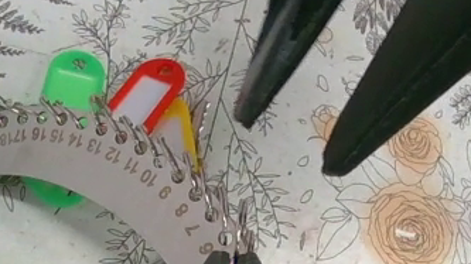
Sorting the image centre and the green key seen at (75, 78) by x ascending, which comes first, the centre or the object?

The object

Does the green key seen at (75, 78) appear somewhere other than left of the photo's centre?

No

